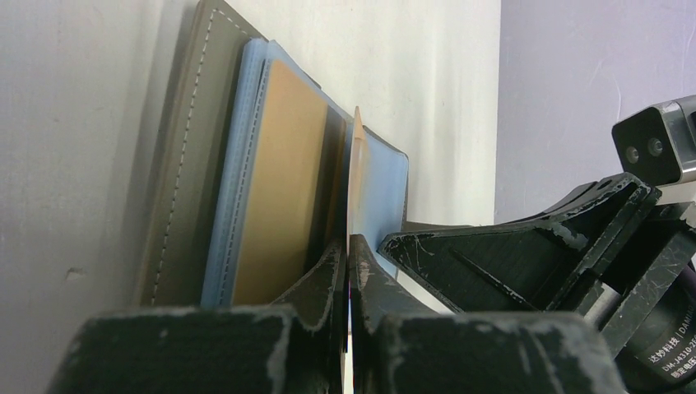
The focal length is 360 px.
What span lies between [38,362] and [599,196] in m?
0.199

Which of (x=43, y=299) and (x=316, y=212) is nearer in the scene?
(x=43, y=299)

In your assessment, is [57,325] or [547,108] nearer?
[57,325]

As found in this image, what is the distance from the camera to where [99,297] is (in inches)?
3.28

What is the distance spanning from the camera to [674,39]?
0.480 m

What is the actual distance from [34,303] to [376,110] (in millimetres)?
167

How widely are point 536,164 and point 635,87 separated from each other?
0.166 m

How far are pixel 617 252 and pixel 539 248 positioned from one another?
3.2 centimetres

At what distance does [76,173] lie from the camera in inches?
3.11

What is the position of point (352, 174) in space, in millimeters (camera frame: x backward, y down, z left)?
(-156, -10, -2)

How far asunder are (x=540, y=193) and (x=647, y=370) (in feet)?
1.527

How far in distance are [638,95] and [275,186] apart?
0.602 m

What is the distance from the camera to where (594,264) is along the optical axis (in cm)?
15.2

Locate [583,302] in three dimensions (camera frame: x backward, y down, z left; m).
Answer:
(-0.144, 0.044, -0.097)

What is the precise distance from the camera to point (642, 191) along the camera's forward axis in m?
0.153

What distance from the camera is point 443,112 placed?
31.3cm

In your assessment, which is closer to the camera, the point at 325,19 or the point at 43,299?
the point at 43,299

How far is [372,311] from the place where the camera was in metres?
0.073

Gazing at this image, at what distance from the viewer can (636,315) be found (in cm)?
13.9

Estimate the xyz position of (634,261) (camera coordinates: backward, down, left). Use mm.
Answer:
(-147, 28, -121)

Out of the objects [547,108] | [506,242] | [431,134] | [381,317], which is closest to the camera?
[381,317]

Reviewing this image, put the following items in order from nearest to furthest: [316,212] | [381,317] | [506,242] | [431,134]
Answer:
[381,317]
[316,212]
[506,242]
[431,134]

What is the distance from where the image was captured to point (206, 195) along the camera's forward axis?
0.099 m
